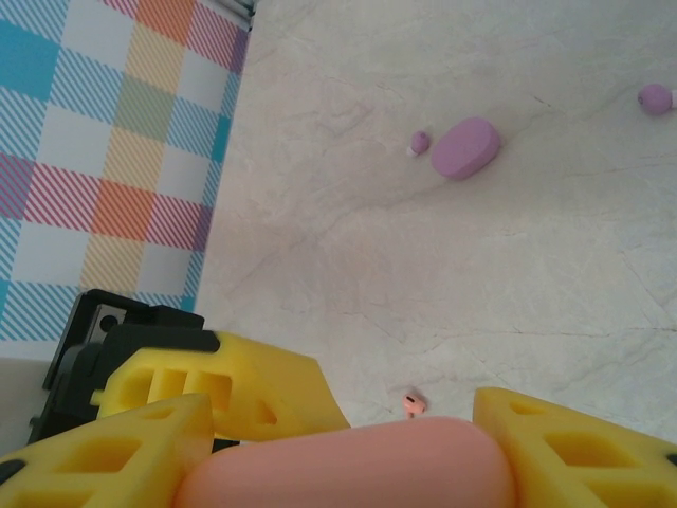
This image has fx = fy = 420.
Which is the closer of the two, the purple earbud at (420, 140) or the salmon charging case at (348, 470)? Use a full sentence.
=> For the purple earbud at (420, 140) versus the salmon charging case at (348, 470), closer to the camera is the salmon charging case.
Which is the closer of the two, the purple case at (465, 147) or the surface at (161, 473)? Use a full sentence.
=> For the purple case at (465, 147) versus the surface at (161, 473), closer to the camera is the surface at (161, 473).
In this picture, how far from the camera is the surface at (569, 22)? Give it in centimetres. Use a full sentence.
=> The surface at (569, 22) appears at a camera distance of 33.8 centimetres.
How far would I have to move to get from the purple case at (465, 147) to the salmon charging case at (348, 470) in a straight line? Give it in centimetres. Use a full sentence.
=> The straight-line distance between the purple case at (465, 147) and the salmon charging case at (348, 470) is 33.9 centimetres.
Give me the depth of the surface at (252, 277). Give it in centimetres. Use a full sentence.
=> Along the camera's viewing axis, the surface at (252, 277) is 59.8 centimetres out.
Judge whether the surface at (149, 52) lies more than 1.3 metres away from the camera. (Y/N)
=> N
